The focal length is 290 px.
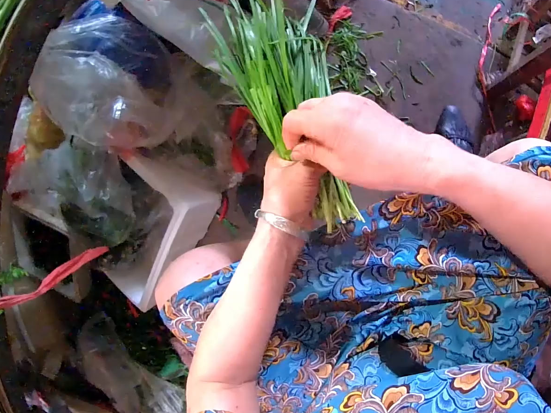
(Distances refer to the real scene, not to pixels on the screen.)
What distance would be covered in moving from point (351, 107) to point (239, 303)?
0.211 meters

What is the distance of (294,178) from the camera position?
274mm

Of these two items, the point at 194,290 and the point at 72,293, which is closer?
the point at 194,290

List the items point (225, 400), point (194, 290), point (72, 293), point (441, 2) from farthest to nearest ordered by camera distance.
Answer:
point (72, 293) → point (441, 2) → point (194, 290) → point (225, 400)

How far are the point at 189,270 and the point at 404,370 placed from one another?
0.301 m

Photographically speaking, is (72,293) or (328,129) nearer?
(328,129)

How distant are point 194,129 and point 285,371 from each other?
58.8 centimetres

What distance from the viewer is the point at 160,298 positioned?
0.346 meters

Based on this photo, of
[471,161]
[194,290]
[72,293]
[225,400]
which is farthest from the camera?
[72,293]

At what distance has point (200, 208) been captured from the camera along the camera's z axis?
0.718 m

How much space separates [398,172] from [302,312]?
252 mm

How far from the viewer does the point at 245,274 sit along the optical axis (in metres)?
0.280

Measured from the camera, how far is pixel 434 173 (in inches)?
7.25

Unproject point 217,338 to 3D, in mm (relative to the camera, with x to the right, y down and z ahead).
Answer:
(-65, 139, 280)

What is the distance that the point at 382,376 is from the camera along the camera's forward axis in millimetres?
276

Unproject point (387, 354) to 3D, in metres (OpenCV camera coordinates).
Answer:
(0.136, 0.181, 0.297)

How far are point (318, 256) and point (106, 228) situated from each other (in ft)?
1.858

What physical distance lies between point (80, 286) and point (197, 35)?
104.2 centimetres

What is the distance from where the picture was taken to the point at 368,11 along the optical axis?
0.617 metres

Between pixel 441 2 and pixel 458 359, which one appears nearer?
pixel 458 359

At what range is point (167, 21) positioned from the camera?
1.299ft

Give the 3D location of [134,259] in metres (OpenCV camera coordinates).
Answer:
(-0.436, 0.155, 0.792)

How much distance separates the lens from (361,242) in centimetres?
35.0
